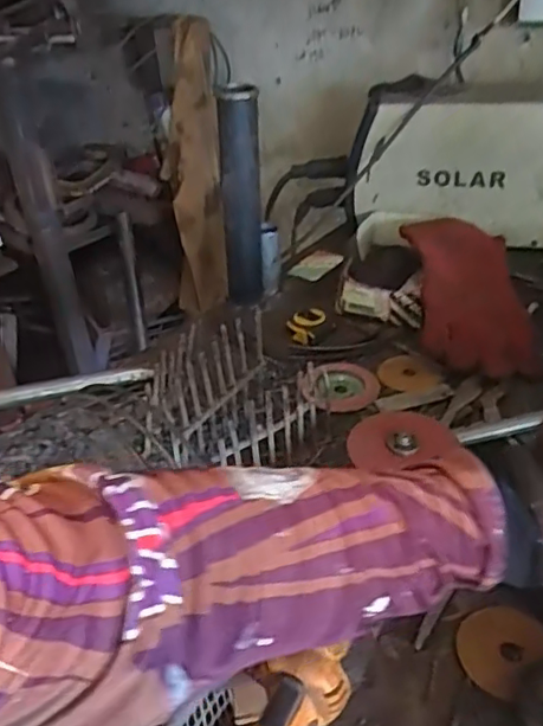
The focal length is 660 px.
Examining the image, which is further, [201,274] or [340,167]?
[201,274]

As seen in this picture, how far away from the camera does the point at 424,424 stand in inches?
23.67

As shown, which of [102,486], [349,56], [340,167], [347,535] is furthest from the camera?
[349,56]

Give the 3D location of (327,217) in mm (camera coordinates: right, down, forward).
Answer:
(100, -262, 1187)

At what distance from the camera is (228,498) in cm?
32.0

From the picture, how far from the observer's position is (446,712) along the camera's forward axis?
1.529ft

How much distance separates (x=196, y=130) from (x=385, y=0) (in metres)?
0.49

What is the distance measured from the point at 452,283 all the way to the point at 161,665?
27.53 inches

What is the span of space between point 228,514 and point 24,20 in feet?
4.80

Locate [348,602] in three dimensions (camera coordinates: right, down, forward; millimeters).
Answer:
(39, 120, 333)

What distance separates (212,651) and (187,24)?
4.925 ft

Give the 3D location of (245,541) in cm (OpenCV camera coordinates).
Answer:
(-1.2, 8.5, 31.6)

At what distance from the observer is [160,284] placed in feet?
5.80

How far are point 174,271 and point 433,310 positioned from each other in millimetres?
995

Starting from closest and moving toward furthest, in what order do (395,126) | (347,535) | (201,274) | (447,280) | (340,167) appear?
(347,535)
(447,280)
(395,126)
(340,167)
(201,274)

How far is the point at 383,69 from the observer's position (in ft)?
4.52

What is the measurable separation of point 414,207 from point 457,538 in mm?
822

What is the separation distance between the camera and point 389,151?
3.445 ft

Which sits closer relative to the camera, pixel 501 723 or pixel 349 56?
pixel 501 723

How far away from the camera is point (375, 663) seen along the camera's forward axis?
1.639ft

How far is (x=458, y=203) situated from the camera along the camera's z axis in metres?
1.07

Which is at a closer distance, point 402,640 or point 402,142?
point 402,640

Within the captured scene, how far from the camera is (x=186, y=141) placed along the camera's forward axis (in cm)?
142.6
